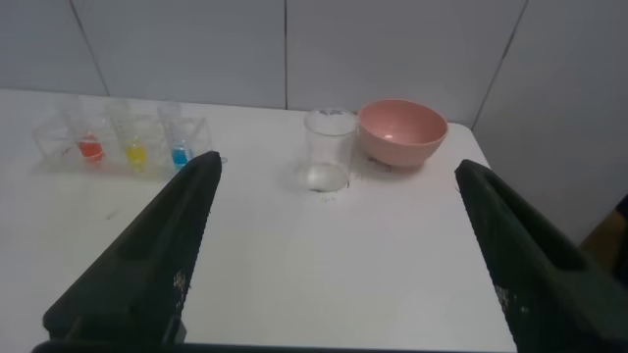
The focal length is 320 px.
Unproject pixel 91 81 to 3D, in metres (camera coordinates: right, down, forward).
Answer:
(-0.474, -0.211, 0.679)

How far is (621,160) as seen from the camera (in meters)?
0.661

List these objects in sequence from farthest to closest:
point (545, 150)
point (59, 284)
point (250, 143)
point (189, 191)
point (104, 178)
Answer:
point (545, 150) > point (250, 143) > point (104, 178) > point (59, 284) > point (189, 191)

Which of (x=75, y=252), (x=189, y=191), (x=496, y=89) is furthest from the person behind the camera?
(x=496, y=89)

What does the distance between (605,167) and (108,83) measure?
3.562 feet

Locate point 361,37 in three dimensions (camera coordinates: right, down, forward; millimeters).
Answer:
(91, -259, 579)

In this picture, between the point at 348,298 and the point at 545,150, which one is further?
the point at 545,150

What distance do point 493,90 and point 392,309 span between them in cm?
49.7

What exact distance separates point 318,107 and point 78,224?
1.534 ft

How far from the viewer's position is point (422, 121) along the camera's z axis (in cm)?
57.1

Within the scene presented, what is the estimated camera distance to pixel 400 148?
480 mm

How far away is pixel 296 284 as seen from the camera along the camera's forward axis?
1.224 feet

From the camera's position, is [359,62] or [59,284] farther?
[359,62]

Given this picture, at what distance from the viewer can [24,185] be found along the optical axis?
47.9cm

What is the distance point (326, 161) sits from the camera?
465 mm

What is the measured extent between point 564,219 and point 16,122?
48.74 inches

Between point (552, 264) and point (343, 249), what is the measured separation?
0.345 m

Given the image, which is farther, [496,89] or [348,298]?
[496,89]

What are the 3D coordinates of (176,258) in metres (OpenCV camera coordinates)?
(-0.036, 0.021, 0.084)

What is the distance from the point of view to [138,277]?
71mm

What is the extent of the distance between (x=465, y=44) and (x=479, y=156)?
205mm

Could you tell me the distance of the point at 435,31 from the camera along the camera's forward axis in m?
0.564

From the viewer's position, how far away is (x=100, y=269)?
2.81 inches
